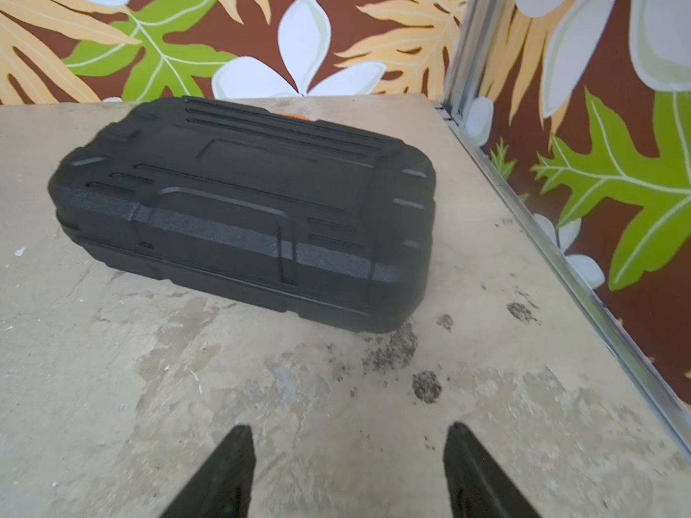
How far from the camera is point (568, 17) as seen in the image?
0.323 metres

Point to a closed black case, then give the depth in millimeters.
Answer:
(242,210), 201 millimeters

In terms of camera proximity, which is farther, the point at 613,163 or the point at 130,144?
the point at 613,163

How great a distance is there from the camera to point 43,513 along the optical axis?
0.164 m

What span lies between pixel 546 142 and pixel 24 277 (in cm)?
48.4

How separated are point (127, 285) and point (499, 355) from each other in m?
0.261

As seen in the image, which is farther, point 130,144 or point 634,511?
point 130,144

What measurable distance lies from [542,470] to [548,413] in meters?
0.032

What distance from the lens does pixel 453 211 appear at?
1.044ft

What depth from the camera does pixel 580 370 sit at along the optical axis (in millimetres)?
227

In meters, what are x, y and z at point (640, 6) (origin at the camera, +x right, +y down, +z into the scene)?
(0.230, -0.184, 0.259)

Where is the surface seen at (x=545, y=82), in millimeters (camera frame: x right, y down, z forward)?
(215, -177, 361)

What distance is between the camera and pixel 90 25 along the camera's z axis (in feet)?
1.195

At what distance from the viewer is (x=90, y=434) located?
0.608 ft

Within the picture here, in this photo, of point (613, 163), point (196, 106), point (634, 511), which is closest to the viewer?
point (634, 511)

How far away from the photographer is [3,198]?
0.952 ft

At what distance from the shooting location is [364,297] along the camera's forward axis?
194 mm

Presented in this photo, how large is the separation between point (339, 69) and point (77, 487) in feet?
1.501
